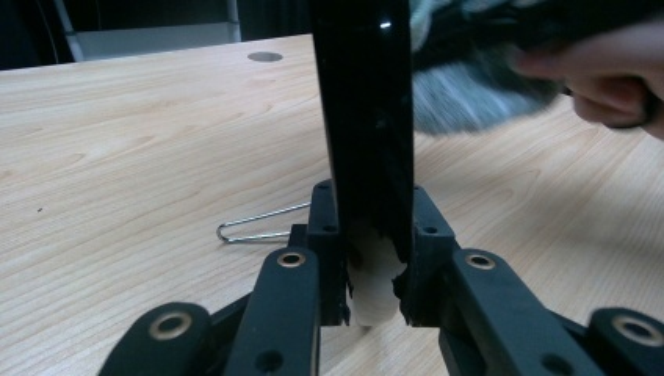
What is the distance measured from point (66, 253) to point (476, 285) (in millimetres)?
203

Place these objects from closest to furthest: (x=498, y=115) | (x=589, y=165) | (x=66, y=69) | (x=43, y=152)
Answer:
(x=498, y=115) < (x=43, y=152) < (x=589, y=165) < (x=66, y=69)

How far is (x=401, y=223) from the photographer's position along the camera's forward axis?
2.85 inches

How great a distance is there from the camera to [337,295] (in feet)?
0.270

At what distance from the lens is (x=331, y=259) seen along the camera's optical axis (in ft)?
0.261

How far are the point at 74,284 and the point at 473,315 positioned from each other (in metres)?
0.183

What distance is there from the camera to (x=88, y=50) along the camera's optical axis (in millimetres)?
1424

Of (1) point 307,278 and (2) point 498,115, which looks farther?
(2) point 498,115

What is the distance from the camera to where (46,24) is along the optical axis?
134.2 cm

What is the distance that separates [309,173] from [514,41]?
0.503 feet

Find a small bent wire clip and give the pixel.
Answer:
(249, 220)

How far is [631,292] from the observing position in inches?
7.30

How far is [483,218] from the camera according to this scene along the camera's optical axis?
227mm

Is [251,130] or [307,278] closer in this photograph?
[307,278]

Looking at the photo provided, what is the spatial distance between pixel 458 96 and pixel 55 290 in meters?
0.218

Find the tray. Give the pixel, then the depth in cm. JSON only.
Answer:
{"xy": [364, 118], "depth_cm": 6.2}

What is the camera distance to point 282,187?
0.782 feet

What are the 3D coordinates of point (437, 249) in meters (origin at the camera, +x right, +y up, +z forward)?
(0.024, -0.014, 0.077)

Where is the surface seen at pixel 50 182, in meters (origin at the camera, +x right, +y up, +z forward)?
(-0.186, 0.004, 0.223)
